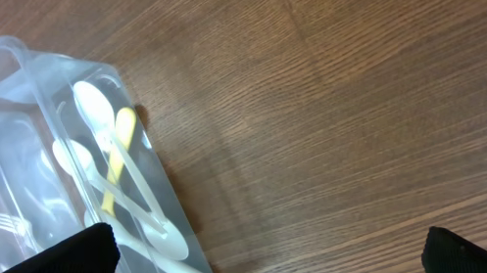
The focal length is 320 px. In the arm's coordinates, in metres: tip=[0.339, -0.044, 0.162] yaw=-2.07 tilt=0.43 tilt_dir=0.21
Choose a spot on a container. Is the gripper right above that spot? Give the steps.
Container: at (19, 112)
Going straight down, the gripper lands at: (331, 145)
Gap right in the image ~ -0.352 m
Gap up in the image ~ 0.019 m
Image right, in the arm's axes = (cos(yaw), sin(yaw)) = (cos(-2.07), sin(-2.07)) = (-0.479, -0.878)
Image up, in the arm's axes = (-sin(yaw), cos(yaw)) = (0.878, -0.479)
Move = gap right * image right + gap up * image up = -0.352 * (-0.479, -0.878) + 0.019 * (0.878, -0.479) = (0.185, 0.300) m
New position = tip + move = (0.339, -0.044) + (0.185, 0.300) = (0.524, 0.256) m
Length of the move = sqrt(0.185**2 + 0.300**2) = 0.352 m
Lined up (within 0.02 m)? 0.352 >= 0.02, so no
